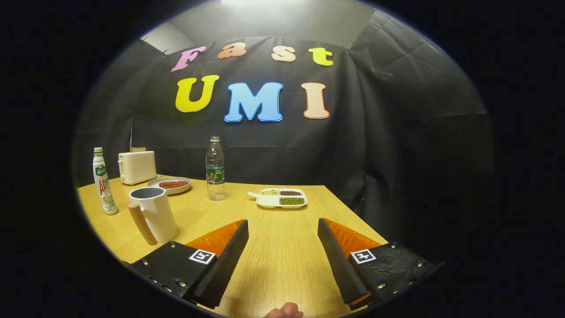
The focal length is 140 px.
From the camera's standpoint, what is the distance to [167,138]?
2.198 feet

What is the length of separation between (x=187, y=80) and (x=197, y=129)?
0.447 meters

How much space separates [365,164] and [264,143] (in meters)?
0.611

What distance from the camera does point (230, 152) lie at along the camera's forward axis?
748mm

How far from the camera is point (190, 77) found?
0.630 m

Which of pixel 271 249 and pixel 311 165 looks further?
pixel 311 165

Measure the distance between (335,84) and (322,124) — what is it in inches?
13.22

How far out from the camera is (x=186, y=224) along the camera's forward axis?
23.6 cm

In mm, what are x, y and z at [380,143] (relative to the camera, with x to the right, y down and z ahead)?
(522, -134, 689)

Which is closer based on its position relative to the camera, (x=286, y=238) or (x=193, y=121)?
(x=286, y=238)

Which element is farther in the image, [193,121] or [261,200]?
[193,121]

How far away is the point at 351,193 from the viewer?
826mm

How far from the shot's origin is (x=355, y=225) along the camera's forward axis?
0.912 feet

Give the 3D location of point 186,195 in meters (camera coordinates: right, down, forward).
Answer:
(-0.351, 0.125, 0.404)

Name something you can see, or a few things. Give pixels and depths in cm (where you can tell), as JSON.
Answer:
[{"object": "shallow plate", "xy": [169, 184], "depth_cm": 43.9}, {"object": "cream toaster", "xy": [137, 166]}, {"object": "wooden table", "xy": [282, 260], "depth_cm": 17.3}, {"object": "white bottle", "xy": [104, 181]}, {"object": "clear plastic bottle", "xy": [215, 168]}, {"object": "white cup", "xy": [154, 213]}]

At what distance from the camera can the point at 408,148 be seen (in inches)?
21.36

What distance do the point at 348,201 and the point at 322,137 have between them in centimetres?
48.3

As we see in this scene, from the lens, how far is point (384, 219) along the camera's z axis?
0.657 meters
